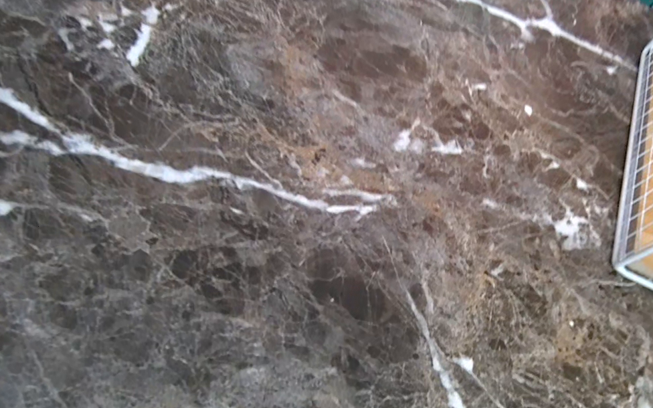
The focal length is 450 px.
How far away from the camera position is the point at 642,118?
0.298 meters

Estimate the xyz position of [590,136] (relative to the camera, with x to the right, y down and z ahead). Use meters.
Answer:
(0.188, -0.047, 0.297)

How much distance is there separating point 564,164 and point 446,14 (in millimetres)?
131

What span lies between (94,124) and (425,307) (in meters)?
0.185

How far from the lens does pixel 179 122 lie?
0.266 meters

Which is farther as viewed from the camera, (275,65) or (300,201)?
(275,65)

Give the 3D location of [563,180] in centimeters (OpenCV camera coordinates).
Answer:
(15.7, -1.6, 27.8)

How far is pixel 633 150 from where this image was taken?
0.290m

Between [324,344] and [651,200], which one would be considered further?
[651,200]

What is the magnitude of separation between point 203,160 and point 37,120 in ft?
0.242

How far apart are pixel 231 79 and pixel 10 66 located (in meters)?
0.098

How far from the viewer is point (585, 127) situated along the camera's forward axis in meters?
0.300

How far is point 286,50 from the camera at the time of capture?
29.5 cm

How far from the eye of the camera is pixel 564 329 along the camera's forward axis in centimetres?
23.2

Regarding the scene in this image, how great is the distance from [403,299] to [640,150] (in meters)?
0.205

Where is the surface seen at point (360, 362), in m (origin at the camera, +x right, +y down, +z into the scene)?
(0.017, 0.073, 0.217)

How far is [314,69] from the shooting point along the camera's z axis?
11.47 inches

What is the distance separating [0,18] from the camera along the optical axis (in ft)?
0.921

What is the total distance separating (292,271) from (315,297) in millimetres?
17

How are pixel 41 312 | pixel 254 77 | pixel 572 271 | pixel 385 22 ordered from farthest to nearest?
pixel 385 22 > pixel 254 77 > pixel 572 271 > pixel 41 312

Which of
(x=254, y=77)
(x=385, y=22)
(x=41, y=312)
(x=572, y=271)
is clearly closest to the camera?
(x=41, y=312)

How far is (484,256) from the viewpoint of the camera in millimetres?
248

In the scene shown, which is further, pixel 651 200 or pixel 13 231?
pixel 651 200
